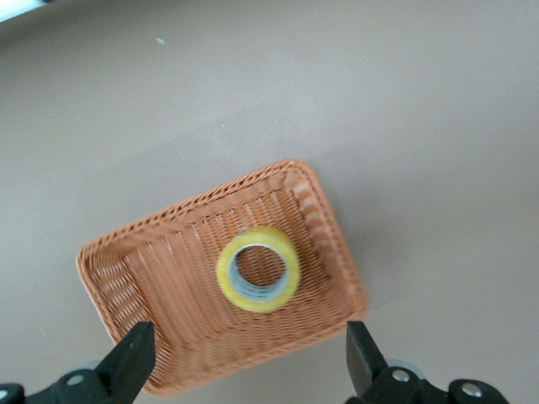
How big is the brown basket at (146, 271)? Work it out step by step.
Real span ≈ 34.4 cm
Edge pixels: (108, 331), (341, 233)
Span in the image = √((341 - 108)² + (331 - 233)²) = 253 px
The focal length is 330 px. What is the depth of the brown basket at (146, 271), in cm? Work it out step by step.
Depth = focal length · real span / span in the image = 330 · 34.4 / 253 = 44.9 cm
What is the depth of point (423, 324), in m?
0.49
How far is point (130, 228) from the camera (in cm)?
42.7
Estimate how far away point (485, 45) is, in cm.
43.9
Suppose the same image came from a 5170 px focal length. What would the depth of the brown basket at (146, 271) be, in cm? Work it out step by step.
Depth = focal length · real span / span in the image = 5170 · 34.4 / 253 = 703.0 cm
